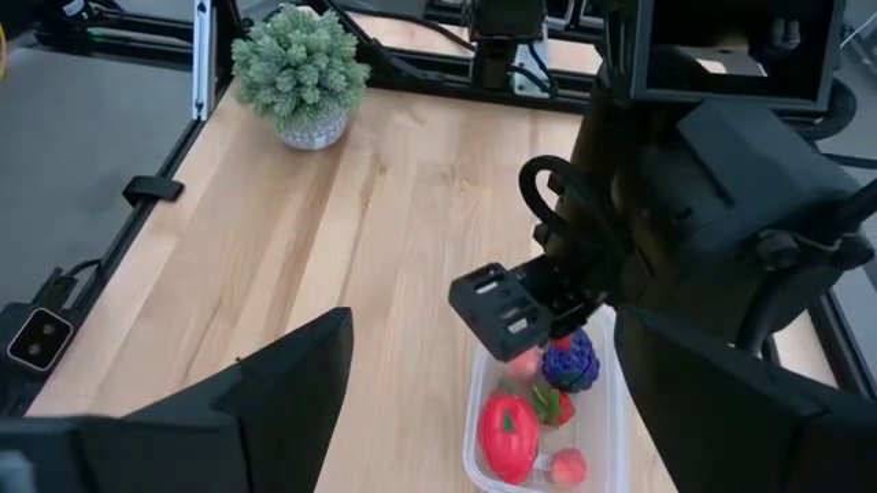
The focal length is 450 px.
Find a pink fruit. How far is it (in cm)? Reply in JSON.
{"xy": [567, 460], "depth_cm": 35.3}
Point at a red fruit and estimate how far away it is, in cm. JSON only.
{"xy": [507, 425], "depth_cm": 33.7}
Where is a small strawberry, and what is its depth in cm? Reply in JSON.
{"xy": [552, 403], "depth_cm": 36.5}
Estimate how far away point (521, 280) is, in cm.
25.8
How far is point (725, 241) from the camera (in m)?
0.136
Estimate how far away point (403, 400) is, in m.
0.390
